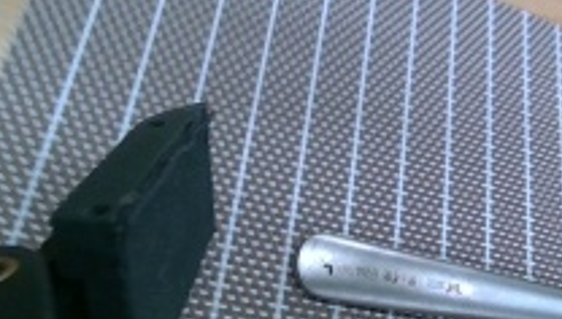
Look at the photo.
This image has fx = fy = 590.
Q: Quick one: pixel (187, 236) nearer the lens than pixel (85, 168)? Yes or no?
A: yes
Q: Pixel (530, 6) and the fork handle seen at (430, 285): which is further from the camera?
A: pixel (530, 6)
Q: How far does pixel (139, 6) lie from the point of view of this shot?
A: about 135 mm
Q: Estimate how far from the lens pixel (449, 204) is.
A: about 143 mm
Q: Determine whether pixel (455, 293) is positioned at a distance of less than 200 mm from the camera. Yes or no?
A: yes
Q: What's the distance from my viewpoint to pixel (144, 190)?
A: about 74 mm
